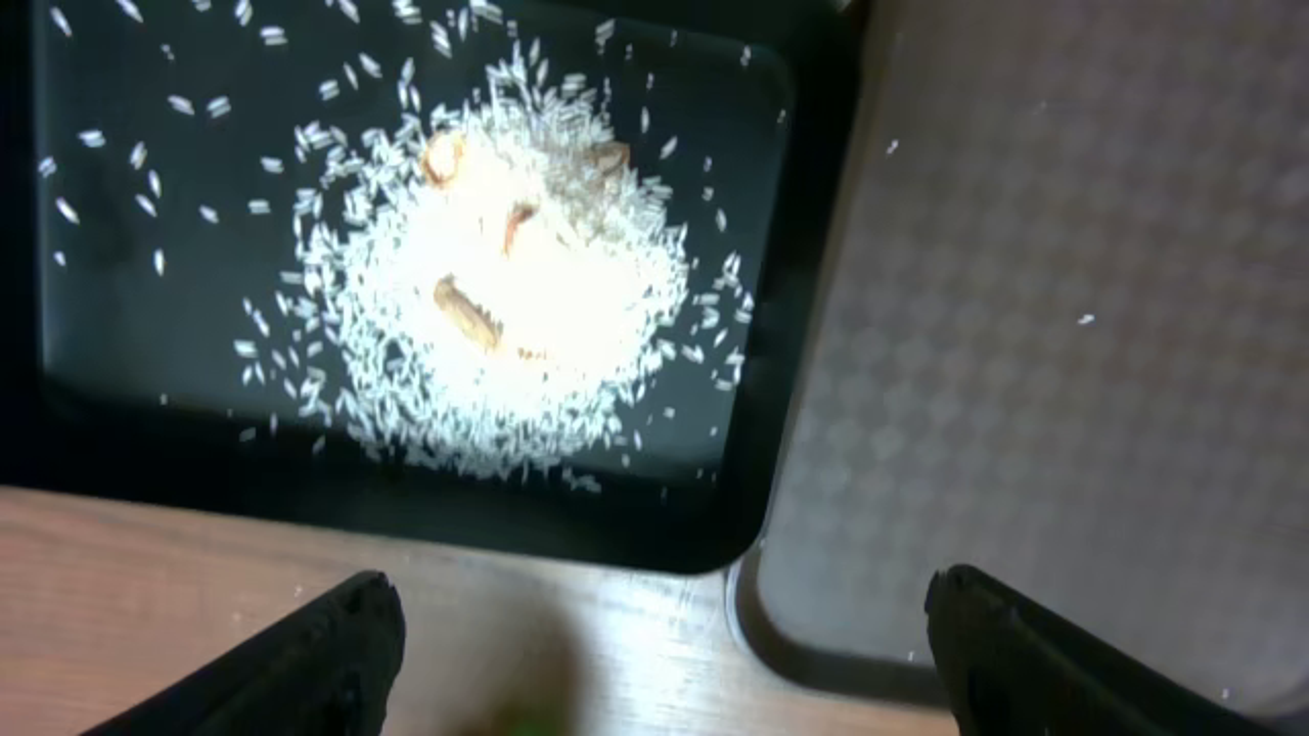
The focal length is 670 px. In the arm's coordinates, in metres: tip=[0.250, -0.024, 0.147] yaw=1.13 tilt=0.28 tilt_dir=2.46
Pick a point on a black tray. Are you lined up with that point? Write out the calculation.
Black tray: at (103, 442)
Going straight down, the gripper lands at: (628, 386)
Error right in the image ~ -0.189 m
Error up in the image ~ -0.021 m
Image right, in the arm's axes = (cos(yaw), sin(yaw)) = (cos(1.13), sin(1.13)) = (0.427, 0.904)
Image up, in the arm's axes = (-sin(yaw), cos(yaw)) = (-0.904, 0.427)
Move = error right * image right + error up * image up = -0.189 * (0.427, 0.904) + (-0.021) * (-0.904, 0.427) = (-0.062, -0.180) m
Goal = tip + move = (0.250, -0.024) + (-0.062, -0.180) = (0.188, -0.204) m
Length of the move = sqrt((-0.062)**2 + (-0.180)**2) = 0.190 m
Lined up (within 0.02 m)? 0.190 >= 0.02, so no
